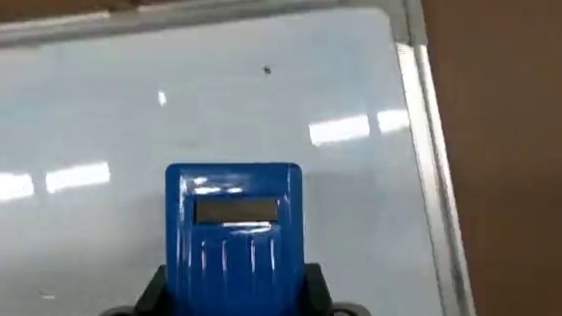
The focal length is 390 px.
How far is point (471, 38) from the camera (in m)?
0.224
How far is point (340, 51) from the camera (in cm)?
21.0
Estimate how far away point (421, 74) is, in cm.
21.1
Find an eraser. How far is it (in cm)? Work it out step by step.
Position in the image: (233, 270)
Edges: (165, 271), (305, 271)
Apparent size = 305 − 165 = 140 px
Actual size ≈ 4.6 cm
Distance = focal length × actual size / apparent size = 390 × 4.6 / 140 = 12.8 cm
